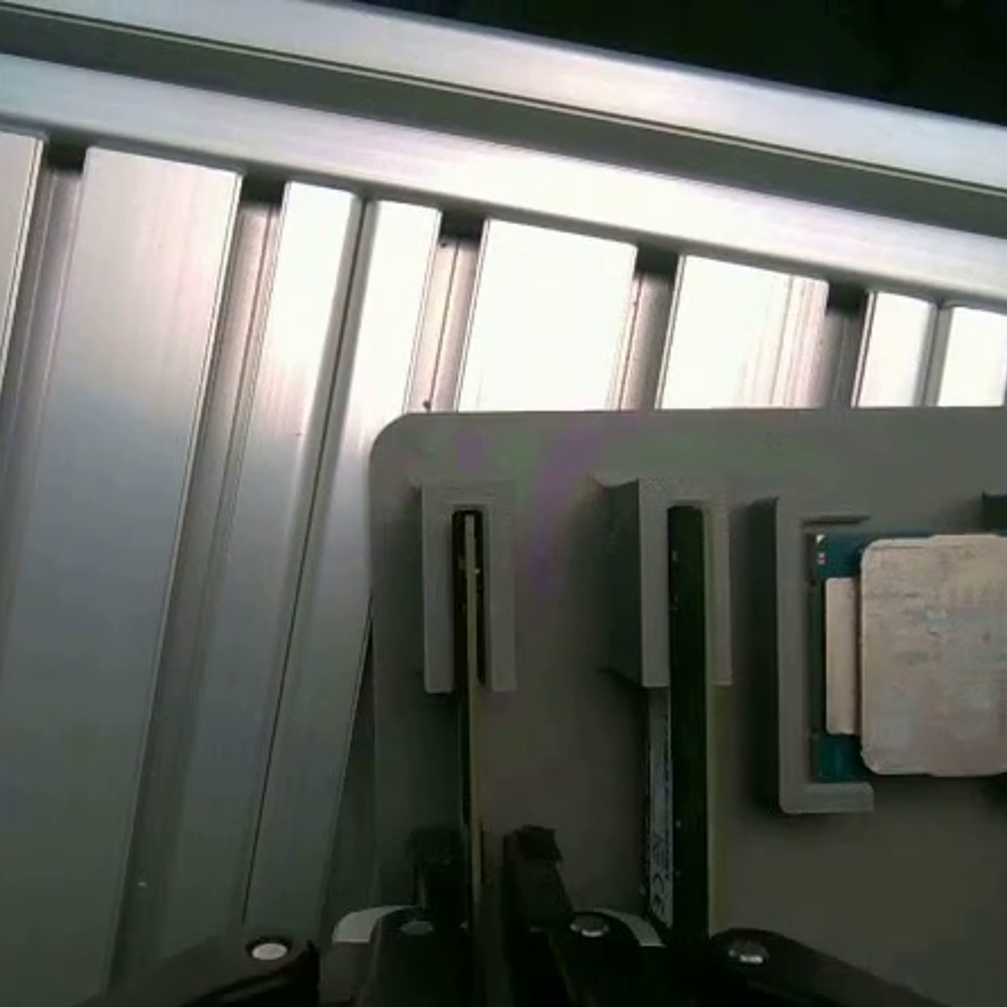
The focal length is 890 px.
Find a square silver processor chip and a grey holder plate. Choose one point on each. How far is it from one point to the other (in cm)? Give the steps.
Square silver processor chip: pixel (947, 655), depth ~ 15.8 cm
Grey holder plate: pixel (558, 748), depth ~ 17.1 cm
Gap in the image plane ~ 7.1 cm
Depth gap = 17.1 - 15.8 = 1.3 cm
Total distance = sqrt(gap in the image plane**2 + depth gap**2) = sqrt(7.1**2 + 1.3**2) = 7.2 cm
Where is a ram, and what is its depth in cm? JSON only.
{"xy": [468, 723], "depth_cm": 15.3}
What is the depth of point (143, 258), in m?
0.177
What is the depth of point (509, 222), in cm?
17.9
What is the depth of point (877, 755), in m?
0.159
